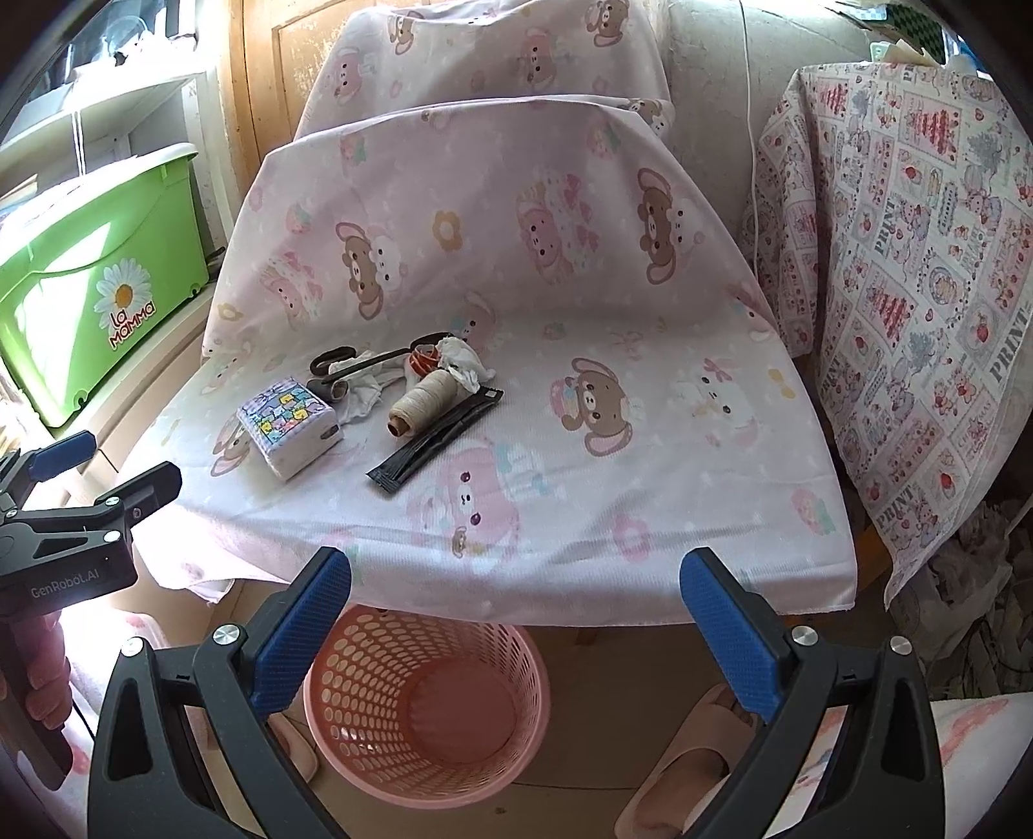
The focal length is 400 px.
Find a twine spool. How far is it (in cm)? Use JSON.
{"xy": [425, 403], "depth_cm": 23.9}
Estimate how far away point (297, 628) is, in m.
0.074
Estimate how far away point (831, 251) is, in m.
0.291
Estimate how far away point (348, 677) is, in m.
0.364
